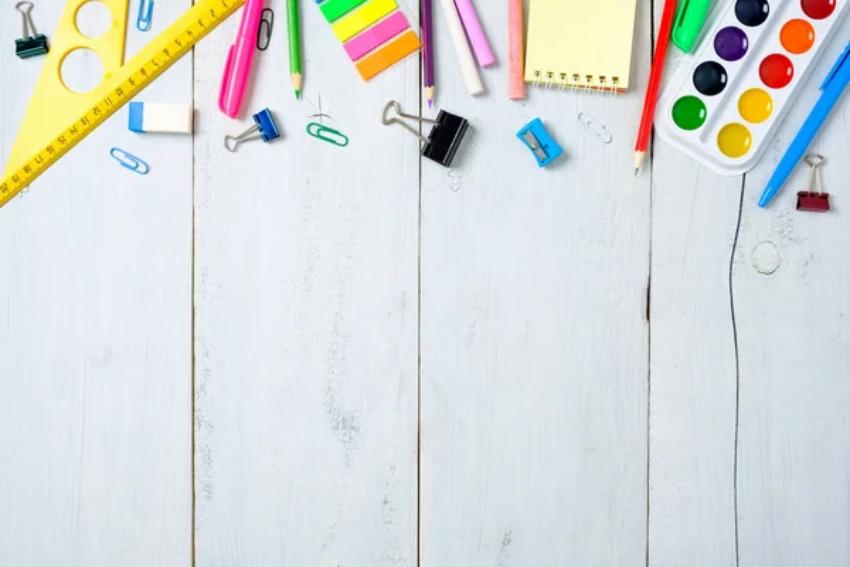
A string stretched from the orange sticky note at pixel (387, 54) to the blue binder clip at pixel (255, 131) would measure 11 cm.
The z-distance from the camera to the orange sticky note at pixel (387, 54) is 100 cm.
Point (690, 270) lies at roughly 102 cm from the camera.
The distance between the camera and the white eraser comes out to 100 cm.
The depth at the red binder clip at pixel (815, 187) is 101 cm.
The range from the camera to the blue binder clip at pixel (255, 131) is 100 cm.
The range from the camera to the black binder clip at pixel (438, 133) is 100 cm.
